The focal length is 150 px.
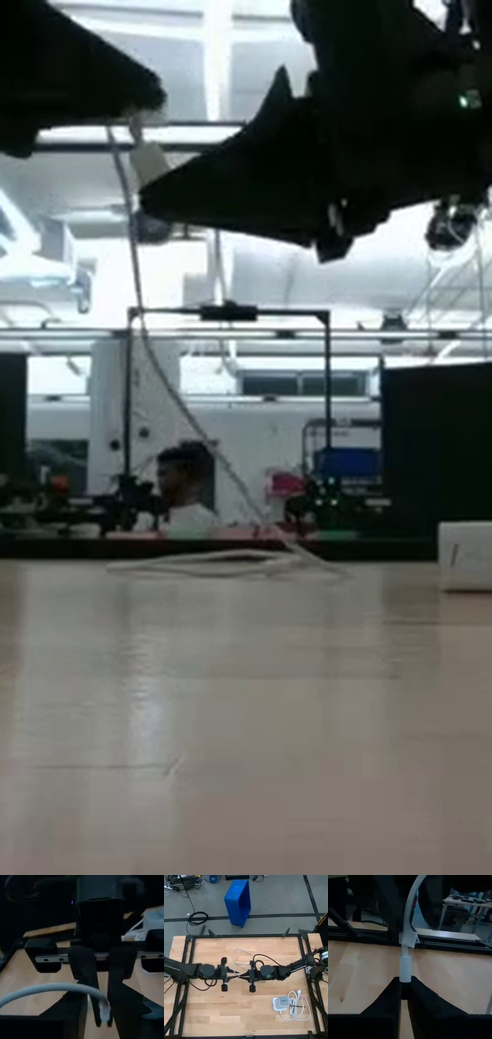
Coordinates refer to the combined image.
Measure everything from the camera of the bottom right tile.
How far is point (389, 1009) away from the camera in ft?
0.197

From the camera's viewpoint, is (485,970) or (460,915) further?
(460,915)

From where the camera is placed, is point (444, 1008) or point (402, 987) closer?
point (444, 1008)

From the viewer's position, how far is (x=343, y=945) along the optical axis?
1.443 ft

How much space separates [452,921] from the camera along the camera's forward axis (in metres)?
3.179

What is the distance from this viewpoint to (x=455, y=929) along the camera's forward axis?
315.7 centimetres

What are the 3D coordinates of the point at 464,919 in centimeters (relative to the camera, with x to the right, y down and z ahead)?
(109.9, -77.2, 320.2)

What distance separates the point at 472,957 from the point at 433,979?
21.1 cm

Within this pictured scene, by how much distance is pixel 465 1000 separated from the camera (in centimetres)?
34.9

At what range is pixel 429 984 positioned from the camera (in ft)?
1.207

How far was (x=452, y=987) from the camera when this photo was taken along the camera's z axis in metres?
0.378

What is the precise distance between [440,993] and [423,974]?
0.233ft

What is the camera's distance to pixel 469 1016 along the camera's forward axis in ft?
0.121

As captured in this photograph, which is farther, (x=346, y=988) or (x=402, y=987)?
(x=346, y=988)

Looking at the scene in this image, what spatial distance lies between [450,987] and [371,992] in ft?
0.628

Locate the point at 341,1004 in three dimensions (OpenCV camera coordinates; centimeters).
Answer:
(-13.4, 9.2, 26.9)

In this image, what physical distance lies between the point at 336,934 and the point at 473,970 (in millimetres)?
442
